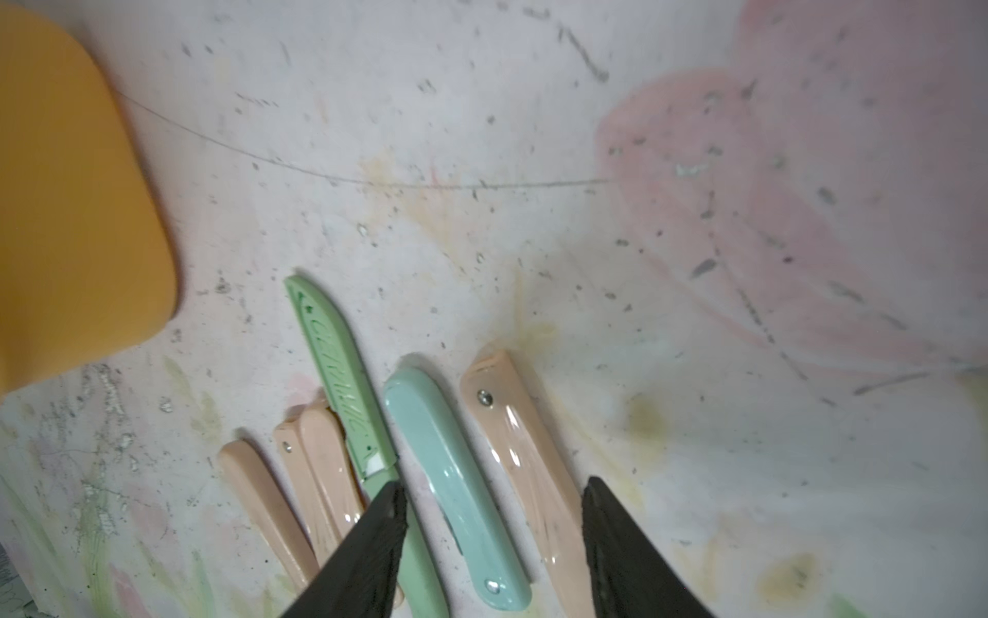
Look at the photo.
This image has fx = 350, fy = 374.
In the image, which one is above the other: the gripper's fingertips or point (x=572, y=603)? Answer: In the image, the gripper's fingertips are above point (x=572, y=603).
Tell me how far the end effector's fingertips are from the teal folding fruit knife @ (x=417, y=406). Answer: Close to 4.5 centimeters.
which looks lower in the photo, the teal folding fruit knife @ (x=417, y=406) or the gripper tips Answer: In the photo, the gripper tips appear lower than the teal folding fruit knife @ (x=417, y=406).
